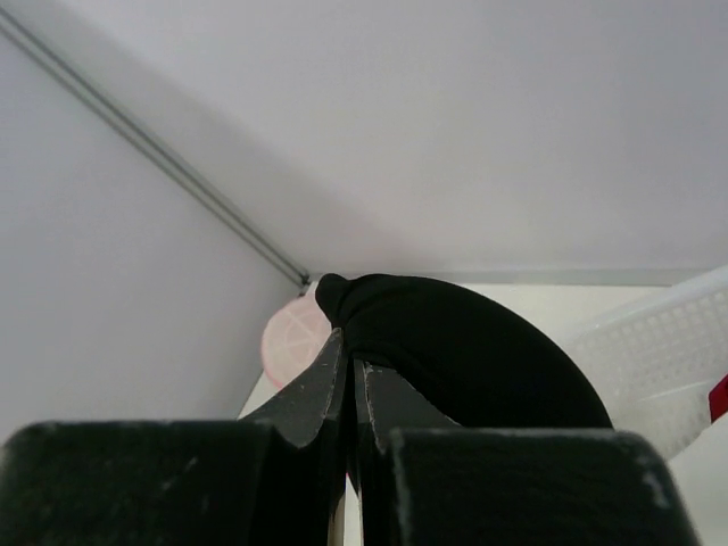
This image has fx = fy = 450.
The distance between the camera and the point at (572, 99) comes out to 38 cm.
By my estimate, the point at (364, 212) is 67 cm from the camera.
Of the point at (607, 149) and the point at (590, 297), nearest the camera position is the point at (607, 149).
In this image, the depth of the point at (692, 199) is roughly 41 cm.
In camera coordinates, the point at (224, 25) has a depth of 47 cm.
The range from the camera to the point at (36, 208) is 65 cm.
